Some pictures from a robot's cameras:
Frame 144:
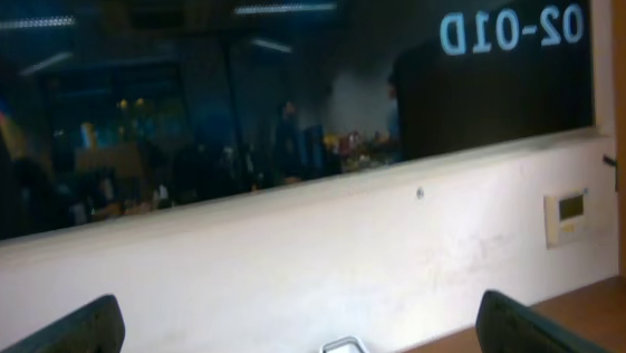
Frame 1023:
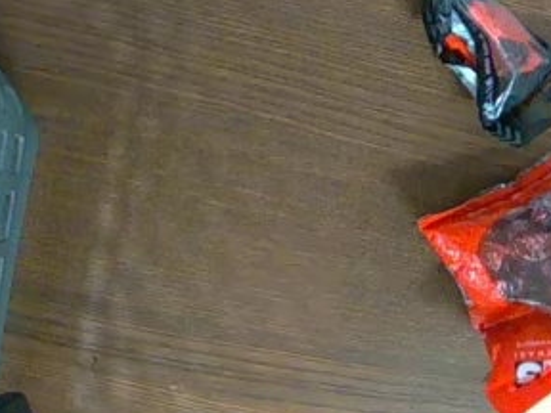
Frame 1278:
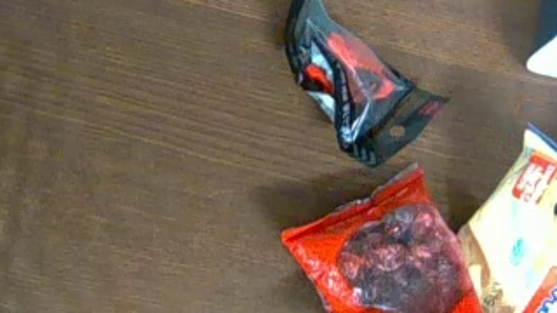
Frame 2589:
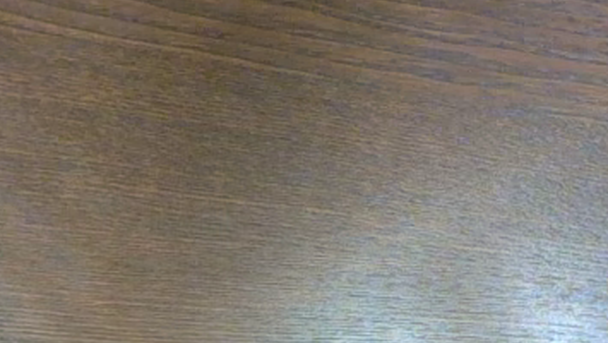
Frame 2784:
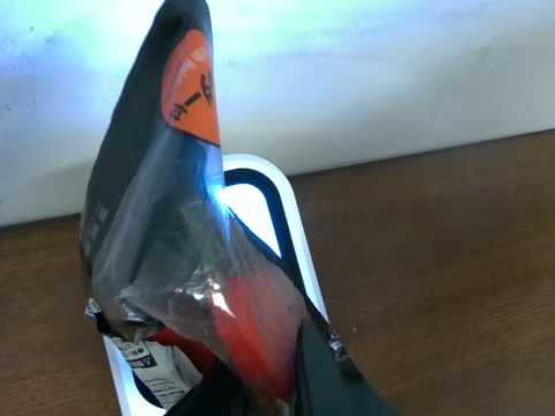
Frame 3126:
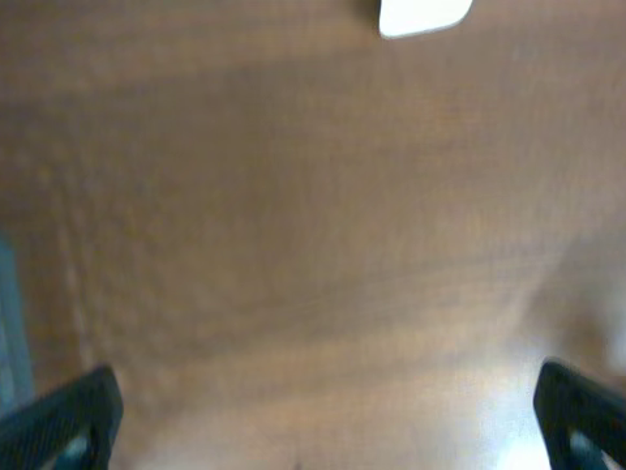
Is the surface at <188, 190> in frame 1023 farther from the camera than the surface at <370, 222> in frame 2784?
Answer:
Yes.
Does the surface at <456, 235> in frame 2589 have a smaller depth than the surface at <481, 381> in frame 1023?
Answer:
Yes.
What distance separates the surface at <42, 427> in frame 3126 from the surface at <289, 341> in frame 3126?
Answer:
Approx. 33.9 cm.
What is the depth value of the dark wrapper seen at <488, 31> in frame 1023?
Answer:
Approx. 35.2 cm.
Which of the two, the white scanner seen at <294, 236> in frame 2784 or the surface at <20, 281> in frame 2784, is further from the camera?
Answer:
The surface at <20, 281> in frame 2784.
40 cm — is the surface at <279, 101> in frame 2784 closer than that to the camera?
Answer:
Yes.
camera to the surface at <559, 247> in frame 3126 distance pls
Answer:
Approx. 40.1 cm.
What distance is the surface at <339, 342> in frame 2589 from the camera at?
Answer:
Approx. 25.0 cm.
